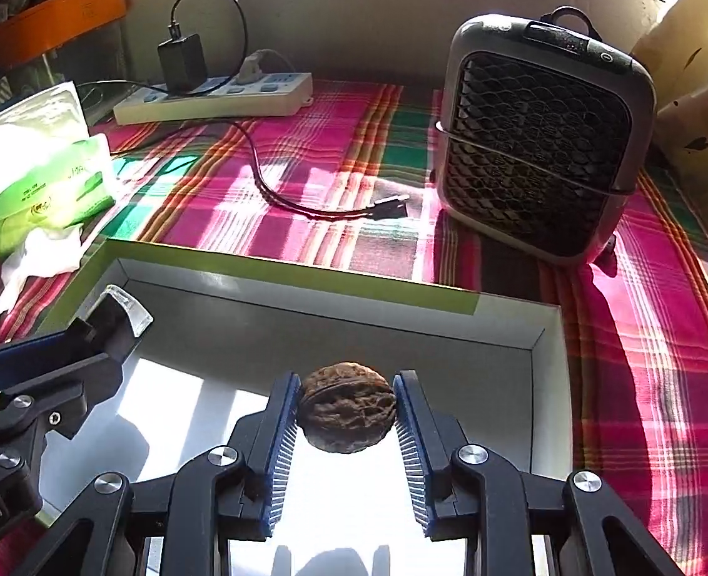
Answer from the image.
Distance from camera: which is greater, point (536, 151) or point (387, 463)? Tell me briefly.
Point (536, 151), by depth.
From where this photo was taken, how far away is point (102, 260)? Tell me briefly.
7.3 inches or so.
How far away does point (169, 56) sit from the point where this was shot? Tell me briefly.
Around 13.6 inches.
Does the camera see point (419, 54) from a shorter distance than point (450, 343)?
no
